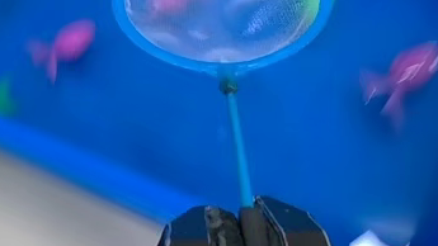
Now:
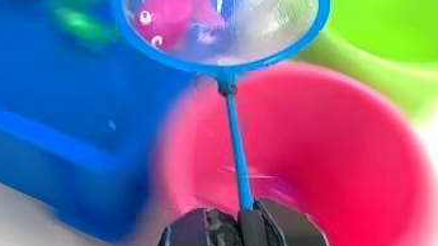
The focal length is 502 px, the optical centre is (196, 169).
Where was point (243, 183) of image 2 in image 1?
moved
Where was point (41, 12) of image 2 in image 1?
hidden
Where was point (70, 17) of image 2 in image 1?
hidden
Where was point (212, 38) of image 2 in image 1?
moved
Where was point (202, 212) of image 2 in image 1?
on the gripper
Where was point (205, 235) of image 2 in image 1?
on the gripper
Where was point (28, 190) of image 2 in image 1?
out of view
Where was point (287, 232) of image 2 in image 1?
on the gripper
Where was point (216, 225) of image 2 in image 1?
on the gripper
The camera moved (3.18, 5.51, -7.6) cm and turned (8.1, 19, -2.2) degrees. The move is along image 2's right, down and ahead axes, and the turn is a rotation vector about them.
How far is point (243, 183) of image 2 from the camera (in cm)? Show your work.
Match in image 1: it moved, so can't triangulate
Estimated depth ≈ 13.5 cm
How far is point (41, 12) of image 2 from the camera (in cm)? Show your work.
Match in image 1: hidden, so can't triangulate
Estimated depth ≈ 33.5 cm
